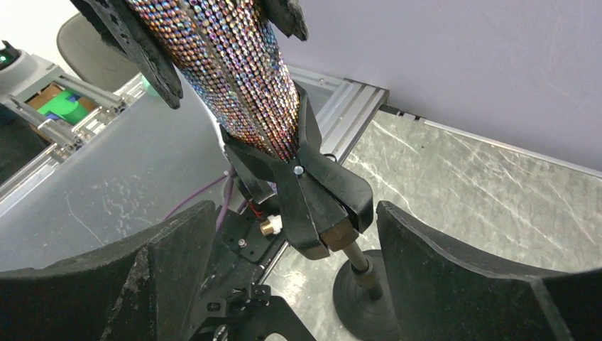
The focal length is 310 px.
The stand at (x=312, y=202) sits 12.7 cm from the camera.
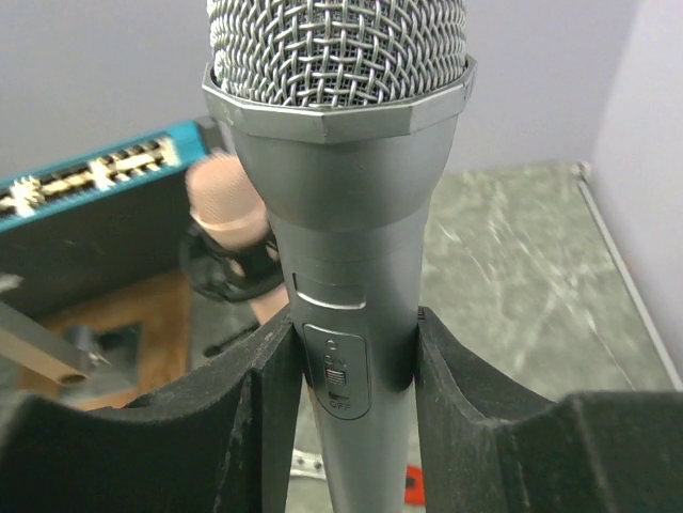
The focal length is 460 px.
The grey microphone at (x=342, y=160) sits 7.6 cm from the camera.
